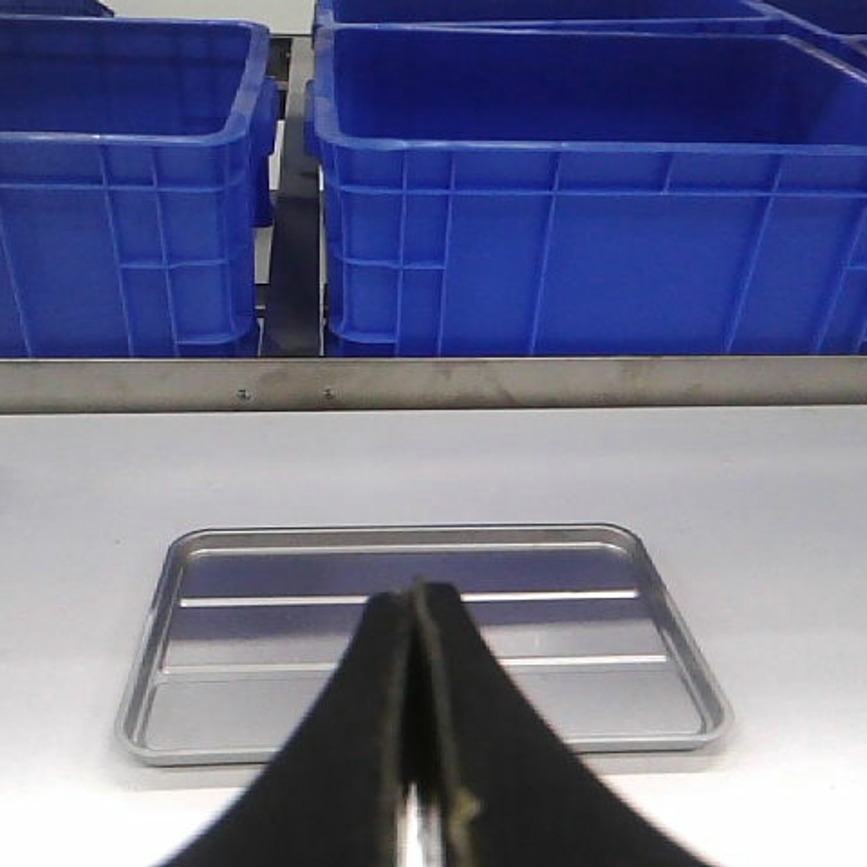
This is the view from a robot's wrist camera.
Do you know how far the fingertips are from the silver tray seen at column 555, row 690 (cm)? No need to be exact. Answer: 27 centimetres
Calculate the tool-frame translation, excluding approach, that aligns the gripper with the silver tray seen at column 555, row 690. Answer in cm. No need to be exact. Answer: right by 6 centimetres, down by 17 centimetres
